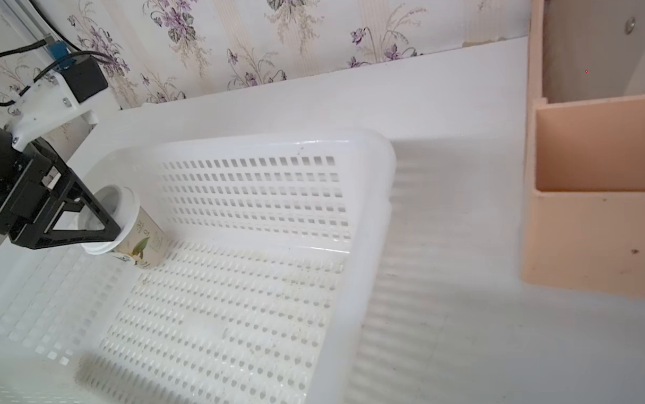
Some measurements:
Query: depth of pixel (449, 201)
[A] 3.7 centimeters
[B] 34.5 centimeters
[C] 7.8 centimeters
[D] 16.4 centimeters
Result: B
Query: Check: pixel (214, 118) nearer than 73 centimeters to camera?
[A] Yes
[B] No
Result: A
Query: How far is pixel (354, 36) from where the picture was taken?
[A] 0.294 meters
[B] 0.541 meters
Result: B
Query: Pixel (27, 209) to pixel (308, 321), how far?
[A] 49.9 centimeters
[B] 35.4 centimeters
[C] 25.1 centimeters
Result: C
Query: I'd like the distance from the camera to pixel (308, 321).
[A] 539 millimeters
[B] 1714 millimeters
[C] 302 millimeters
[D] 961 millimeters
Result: C
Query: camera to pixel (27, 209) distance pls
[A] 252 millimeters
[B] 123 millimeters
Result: A
